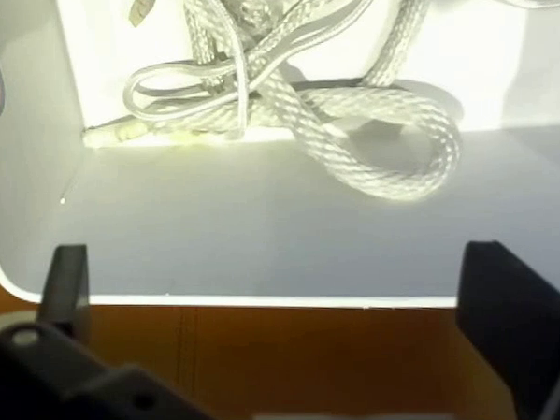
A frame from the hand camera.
Depth to the spot at (526, 159), please. Answer in millimetres. 434 millimetres
How much distance lies between the spot at (108, 93) and the spot at (375, 29), point to point? Answer in millimetres. 174 millimetres
Would you say the spot at (312, 270) or the spot at (84, 115) is farther from the camera? The spot at (84, 115)
What is the depth value of the spot at (407, 400)? Answer in millimetres. 427 millimetres
Based on this photo, what's the distance between the spot at (526, 159) and the spot at (312, 270)? Answer in millimetres. 150 millimetres
